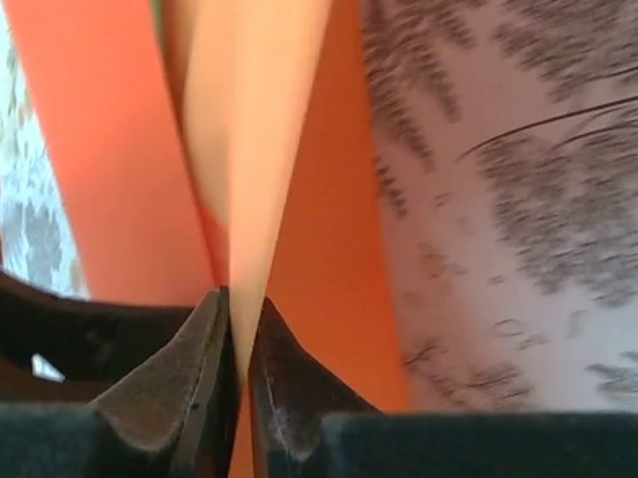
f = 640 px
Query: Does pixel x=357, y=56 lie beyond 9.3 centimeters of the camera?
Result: yes
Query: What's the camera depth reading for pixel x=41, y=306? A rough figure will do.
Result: around 28 centimeters
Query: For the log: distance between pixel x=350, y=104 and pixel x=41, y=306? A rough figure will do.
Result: around 16 centimeters
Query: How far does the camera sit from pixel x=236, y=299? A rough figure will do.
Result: around 13 centimeters
